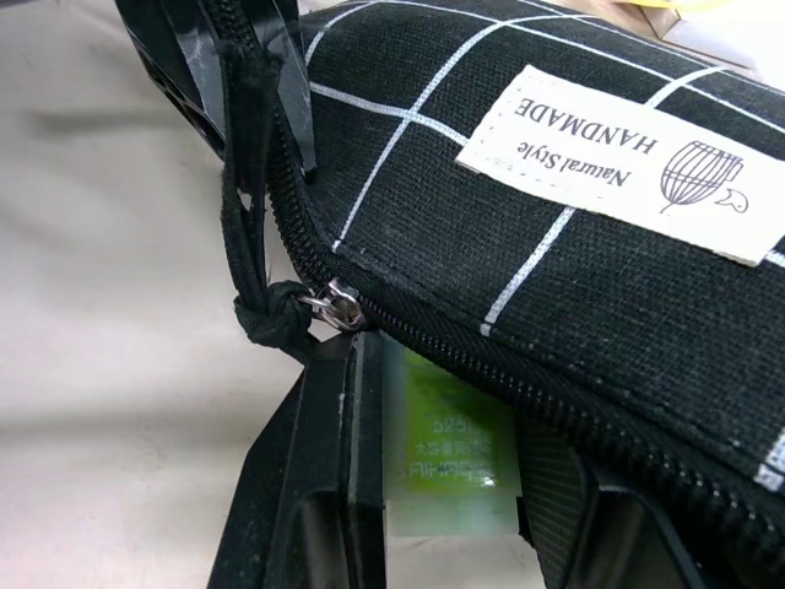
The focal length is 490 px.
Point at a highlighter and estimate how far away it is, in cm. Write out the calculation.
Pixel: (449, 461)
Opposite edges: (451, 376), (451, 534)
Size in pixels = 534 - 376 = 158 px
Actual size ~ 2.5 cm
Depth = focal length * actual size / size in pixels = 490 * 2.5 / 158 = 7.8 cm
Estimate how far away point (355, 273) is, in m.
0.086
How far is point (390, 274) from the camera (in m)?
0.085
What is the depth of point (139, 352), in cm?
14.8
